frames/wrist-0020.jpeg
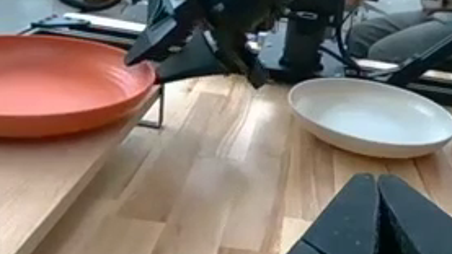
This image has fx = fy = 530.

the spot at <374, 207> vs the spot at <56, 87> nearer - the spot at <374, 207>
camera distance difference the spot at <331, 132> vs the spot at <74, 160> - 5.3 in
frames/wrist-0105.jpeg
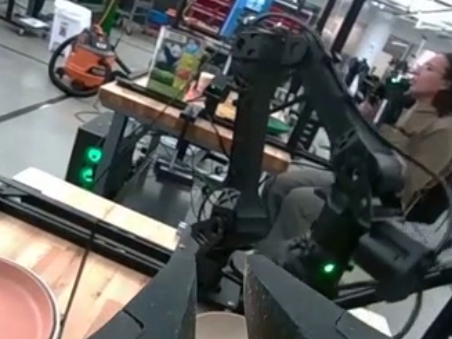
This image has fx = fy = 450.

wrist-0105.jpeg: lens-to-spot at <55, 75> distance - 175.5 in
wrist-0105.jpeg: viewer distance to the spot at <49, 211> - 29.4 in
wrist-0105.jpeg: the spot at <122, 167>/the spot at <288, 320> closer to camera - the spot at <288, 320>
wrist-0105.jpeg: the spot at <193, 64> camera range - 73.7 in
